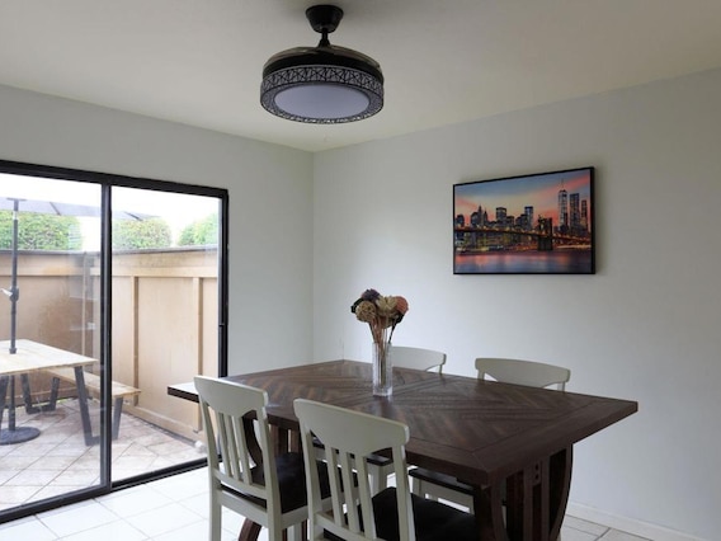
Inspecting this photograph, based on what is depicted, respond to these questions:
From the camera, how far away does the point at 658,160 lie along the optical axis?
291 cm

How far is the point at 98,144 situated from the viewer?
3299 mm

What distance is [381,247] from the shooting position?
4147 millimetres

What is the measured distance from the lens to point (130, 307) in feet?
11.6

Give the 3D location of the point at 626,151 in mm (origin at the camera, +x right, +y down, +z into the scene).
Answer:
(1427, -638, 3010)

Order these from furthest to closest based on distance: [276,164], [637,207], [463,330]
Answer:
[276,164] → [463,330] → [637,207]

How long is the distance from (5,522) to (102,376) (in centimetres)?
89

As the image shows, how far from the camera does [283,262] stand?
14.4ft

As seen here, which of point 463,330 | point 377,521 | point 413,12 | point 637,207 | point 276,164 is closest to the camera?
point 377,521

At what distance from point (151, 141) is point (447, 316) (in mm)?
2265

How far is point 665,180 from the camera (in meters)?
2.88

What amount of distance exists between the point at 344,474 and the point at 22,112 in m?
2.71

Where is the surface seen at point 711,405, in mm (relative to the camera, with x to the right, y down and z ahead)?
(1707, 658, 2739)

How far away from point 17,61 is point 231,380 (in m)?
1.84

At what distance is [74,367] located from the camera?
3.30m

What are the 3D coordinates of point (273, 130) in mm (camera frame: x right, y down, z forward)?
(-615, -990, 3878)

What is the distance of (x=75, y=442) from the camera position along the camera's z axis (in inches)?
129

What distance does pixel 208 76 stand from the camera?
2.81 meters

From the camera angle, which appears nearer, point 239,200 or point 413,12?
point 413,12

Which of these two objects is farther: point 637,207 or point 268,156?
point 268,156

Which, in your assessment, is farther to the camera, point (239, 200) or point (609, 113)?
point (239, 200)

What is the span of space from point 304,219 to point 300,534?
267 cm

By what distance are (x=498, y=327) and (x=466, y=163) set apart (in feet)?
3.56
